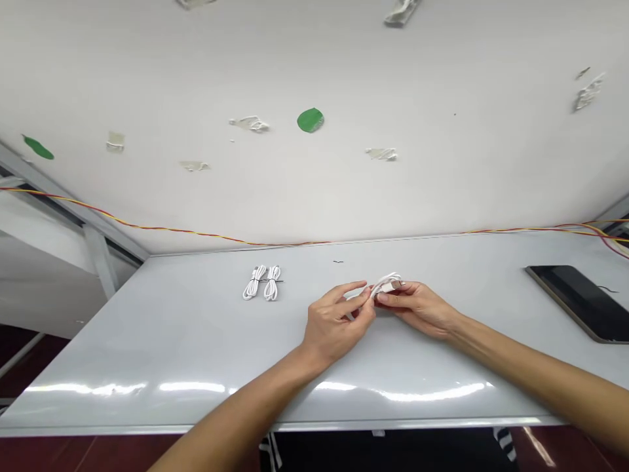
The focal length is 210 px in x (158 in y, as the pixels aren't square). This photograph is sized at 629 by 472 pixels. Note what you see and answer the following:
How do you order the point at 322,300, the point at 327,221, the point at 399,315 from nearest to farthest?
1. the point at 322,300
2. the point at 399,315
3. the point at 327,221

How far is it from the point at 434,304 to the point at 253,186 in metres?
0.541

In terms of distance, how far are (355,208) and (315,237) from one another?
15.6cm

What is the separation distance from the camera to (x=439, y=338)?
293 mm

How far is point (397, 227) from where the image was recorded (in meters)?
0.566

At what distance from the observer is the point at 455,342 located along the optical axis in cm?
28.0

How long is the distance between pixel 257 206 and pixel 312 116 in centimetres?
33.0

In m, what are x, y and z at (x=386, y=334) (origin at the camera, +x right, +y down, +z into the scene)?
(0.113, 0.203, 0.326)

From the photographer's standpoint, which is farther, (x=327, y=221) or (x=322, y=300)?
(x=327, y=221)

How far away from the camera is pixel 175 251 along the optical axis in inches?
22.12

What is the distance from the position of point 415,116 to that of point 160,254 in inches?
33.90

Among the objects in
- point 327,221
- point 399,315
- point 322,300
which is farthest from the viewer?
point 327,221

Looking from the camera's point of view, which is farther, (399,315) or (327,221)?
(327,221)

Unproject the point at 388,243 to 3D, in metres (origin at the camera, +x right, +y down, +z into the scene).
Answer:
(0.176, 0.024, 0.493)

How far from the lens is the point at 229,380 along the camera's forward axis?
0.388m

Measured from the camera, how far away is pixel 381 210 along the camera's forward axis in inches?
22.69

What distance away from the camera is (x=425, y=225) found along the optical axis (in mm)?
562

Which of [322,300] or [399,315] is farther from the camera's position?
[399,315]

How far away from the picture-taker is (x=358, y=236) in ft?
1.857

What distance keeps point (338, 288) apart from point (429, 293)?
0.137 m

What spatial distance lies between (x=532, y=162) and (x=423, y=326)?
646mm

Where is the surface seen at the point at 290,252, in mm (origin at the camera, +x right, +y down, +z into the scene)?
(-59, 53, 519)

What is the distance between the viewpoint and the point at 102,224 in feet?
1.564
